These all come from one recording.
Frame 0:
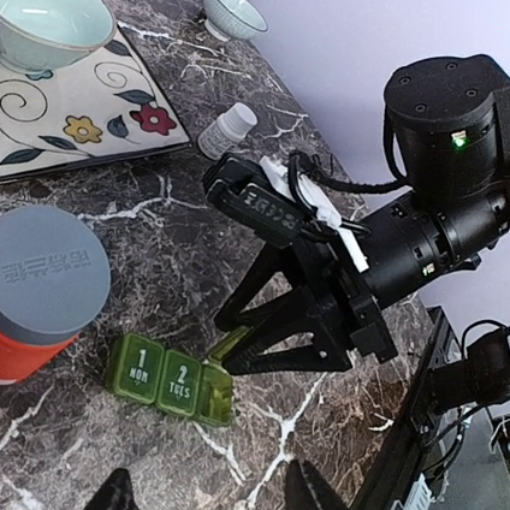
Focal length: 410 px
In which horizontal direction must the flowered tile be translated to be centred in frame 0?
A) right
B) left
A

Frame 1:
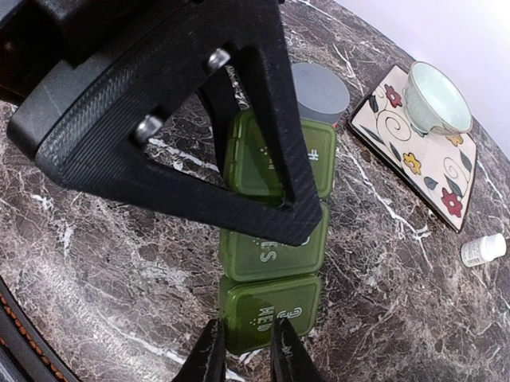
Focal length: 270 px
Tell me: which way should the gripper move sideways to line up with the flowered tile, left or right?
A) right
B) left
A

